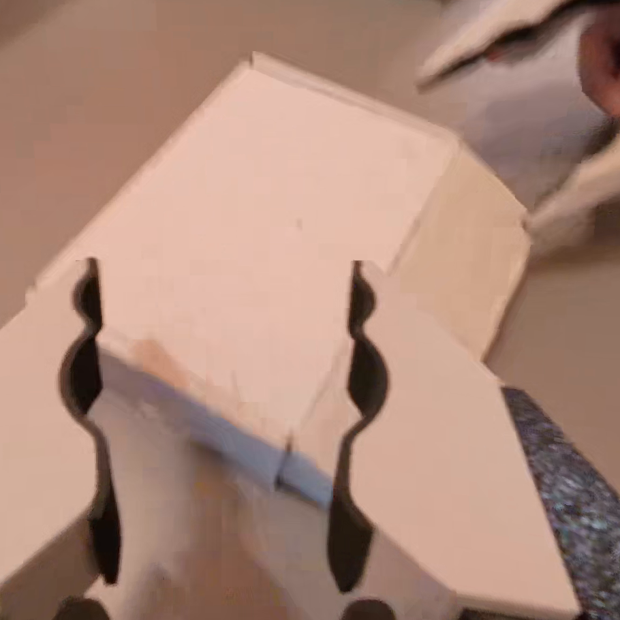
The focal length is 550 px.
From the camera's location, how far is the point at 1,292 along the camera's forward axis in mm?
236

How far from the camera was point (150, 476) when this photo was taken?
205 mm

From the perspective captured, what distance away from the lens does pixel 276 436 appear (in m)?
0.167

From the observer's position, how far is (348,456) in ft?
0.267

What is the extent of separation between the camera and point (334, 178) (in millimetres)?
224

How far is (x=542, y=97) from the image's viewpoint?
34.9 cm

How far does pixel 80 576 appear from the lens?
6.6 centimetres

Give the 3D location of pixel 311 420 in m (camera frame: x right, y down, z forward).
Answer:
(-0.001, 0.035, 0.172)

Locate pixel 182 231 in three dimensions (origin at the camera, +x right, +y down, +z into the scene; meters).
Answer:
(-0.050, -0.029, 0.201)

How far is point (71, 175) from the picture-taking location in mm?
276

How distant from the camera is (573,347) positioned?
0.860ft

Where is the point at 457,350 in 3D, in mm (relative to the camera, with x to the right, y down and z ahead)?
(26, 8, 107)
